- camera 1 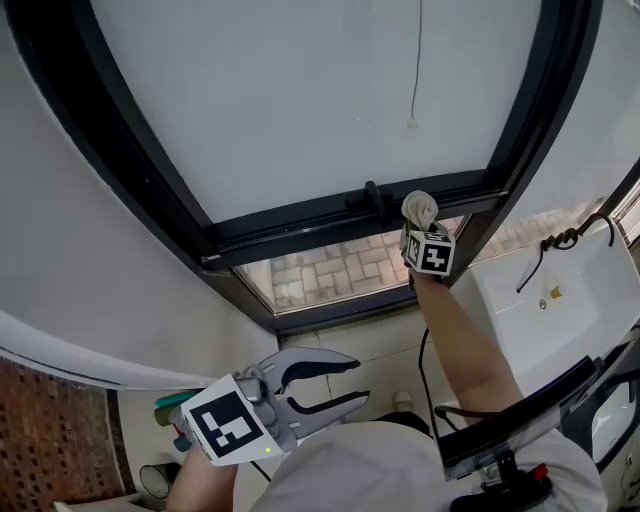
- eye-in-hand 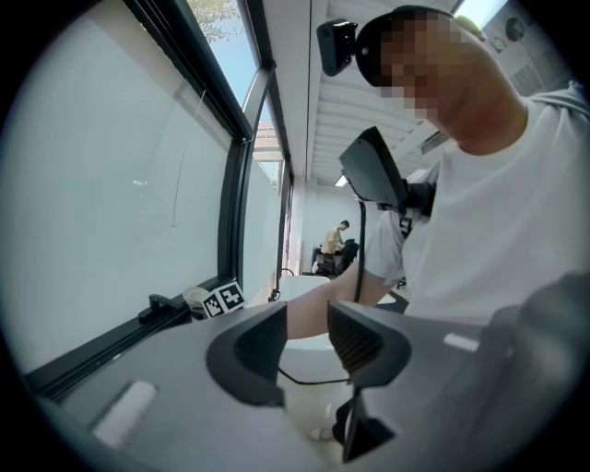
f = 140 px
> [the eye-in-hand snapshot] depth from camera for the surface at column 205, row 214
It's about 0.450 m away.
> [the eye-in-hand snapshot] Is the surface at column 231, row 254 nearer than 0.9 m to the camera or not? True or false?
true
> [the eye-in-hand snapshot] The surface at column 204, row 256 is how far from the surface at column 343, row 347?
Somewhere around 0.528 m.
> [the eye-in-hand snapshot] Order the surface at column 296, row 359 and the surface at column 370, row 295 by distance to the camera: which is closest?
It's the surface at column 370, row 295.
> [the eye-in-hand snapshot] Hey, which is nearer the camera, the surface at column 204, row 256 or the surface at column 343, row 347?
The nearer one is the surface at column 343, row 347.
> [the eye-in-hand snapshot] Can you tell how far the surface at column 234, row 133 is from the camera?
It's roughly 0.495 m from the lens.
